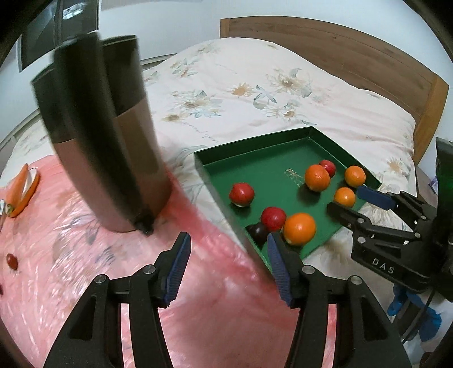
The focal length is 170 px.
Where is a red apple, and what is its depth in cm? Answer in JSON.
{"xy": [272, 217], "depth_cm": 19.8}
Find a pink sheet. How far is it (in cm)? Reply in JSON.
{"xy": [228, 317], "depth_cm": 13.3}
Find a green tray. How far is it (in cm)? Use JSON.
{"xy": [274, 161], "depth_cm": 31.3}
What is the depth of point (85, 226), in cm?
20.5
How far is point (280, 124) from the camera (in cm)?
40.3
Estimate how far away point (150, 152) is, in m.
0.197
